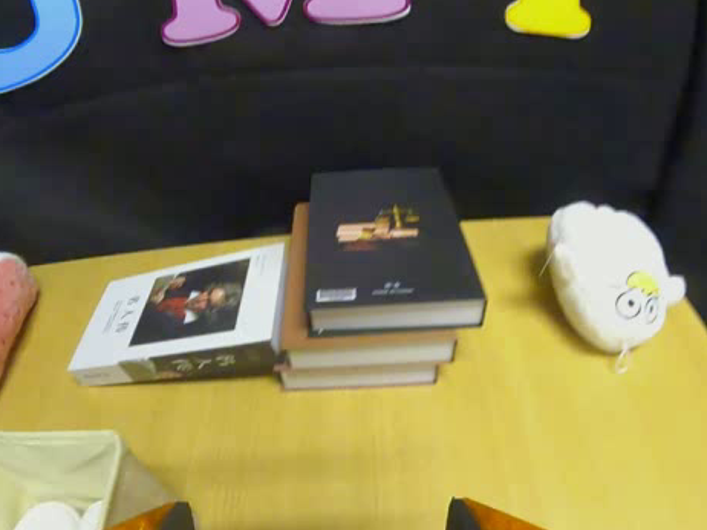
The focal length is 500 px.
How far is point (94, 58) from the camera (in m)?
0.608
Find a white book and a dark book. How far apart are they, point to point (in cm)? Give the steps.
White book: pixel (181, 317), depth ~ 55.9 cm
Dark book: pixel (390, 247), depth ~ 52.2 cm
Offset in the image plane ~ 24.8 cm
Depth offset = 55.9 - 52.2 = 3.7 cm
Straight-line distance = sqrt(offset in the image plane**2 + depth offset**2) = sqrt(24.8**2 + 3.7**2) = 25.1 cm
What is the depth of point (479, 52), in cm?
64.9
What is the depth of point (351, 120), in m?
0.730
